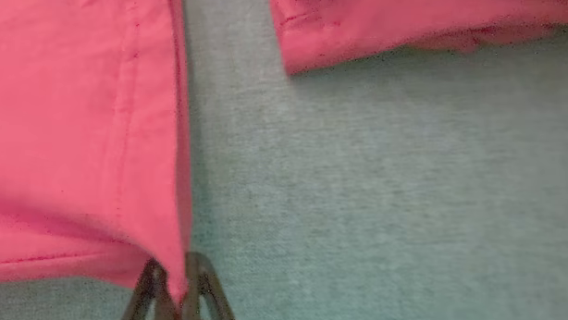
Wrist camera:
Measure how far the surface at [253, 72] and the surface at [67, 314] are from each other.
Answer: 10.7 cm
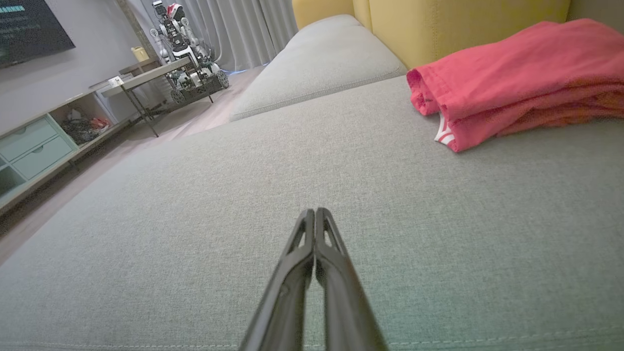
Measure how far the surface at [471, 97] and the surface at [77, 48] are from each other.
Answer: 344.6 cm
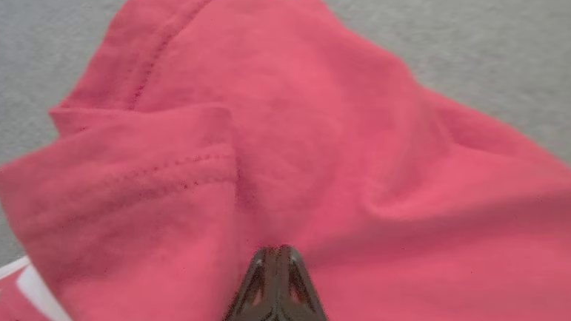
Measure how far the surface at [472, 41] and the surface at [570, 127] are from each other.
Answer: 5.6 cm
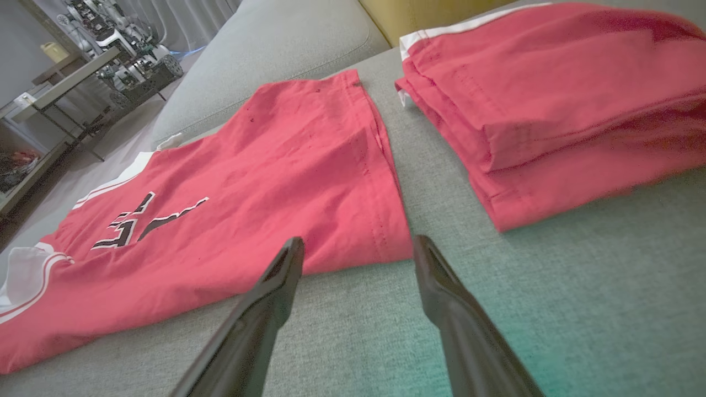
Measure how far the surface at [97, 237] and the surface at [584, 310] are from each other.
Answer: 36.9 cm
